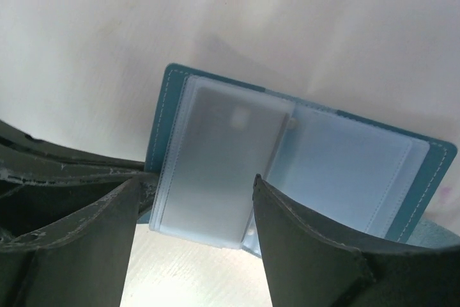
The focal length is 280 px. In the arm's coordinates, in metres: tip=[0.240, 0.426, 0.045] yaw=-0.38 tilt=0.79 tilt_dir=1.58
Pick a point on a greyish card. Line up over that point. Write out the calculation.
Greyish card: pixel (222, 153)
Spot straight below the gripper: (200, 181)
Offset right in the picture ≈ 0.012 m
Offset up in the picture ≈ 0.016 m
Picture right, in the arm's axes = (cos(yaw), sin(yaw)) = (cos(-0.38), sin(-0.38)) = (0.929, -0.371)
Picture up, in the arm's axes = (-sin(yaw), cos(yaw)) = (0.371, 0.929)
Move = offset right × picture right + offset up × picture up = 0.012 × (0.929, -0.371) + 0.016 × (0.371, 0.929) = (0.017, 0.010) m
Target = tip + move = (0.240, 0.426) + (0.017, 0.010) = (0.257, 0.436) m
Distance to move = √(0.017² + 0.010²) = 0.01972 m
Lined up before moving (within 0.02 m)? 0.01972 < 0.02, so yes
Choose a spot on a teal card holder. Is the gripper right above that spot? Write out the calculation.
Teal card holder: pixel (308, 153)
Spot straight below the gripper: (200, 181)
Offset right in the picture ≈ 0.057 m
Offset up in the picture ≈ 0.015 m
Picture right, in the arm's axes = (cos(yaw), sin(yaw)) = (cos(-0.38), sin(-0.38)) = (0.929, -0.371)
Picture up, in the arm's axes = (-sin(yaw), cos(yaw)) = (0.371, 0.929)
Move = offset right × picture right + offset up × picture up = 0.057 × (0.929, -0.371) + 0.015 × (0.371, 0.929) = (0.059, -0.007) m
Target = tip + move = (0.240, 0.426) + (0.059, -0.007) = (0.299, 0.419) m
Distance to move = √(0.059² + (-0.007)²) = 0.059 m
Lined up (within 0.02 m)? 0.059 ≥ 0.02, so no
